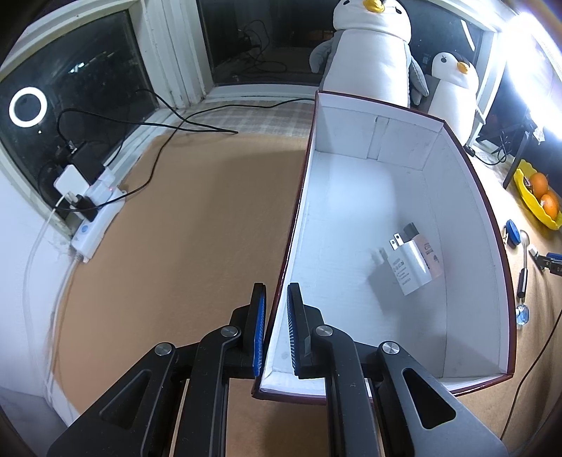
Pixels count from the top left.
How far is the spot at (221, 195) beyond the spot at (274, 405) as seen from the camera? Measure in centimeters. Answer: 12.8cm
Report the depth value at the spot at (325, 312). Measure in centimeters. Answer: 19.3cm
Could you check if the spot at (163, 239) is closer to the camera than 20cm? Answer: No
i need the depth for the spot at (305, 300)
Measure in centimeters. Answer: 20.0cm
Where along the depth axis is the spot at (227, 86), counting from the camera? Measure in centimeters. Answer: 45.0cm
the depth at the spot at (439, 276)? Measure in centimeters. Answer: 19.8cm
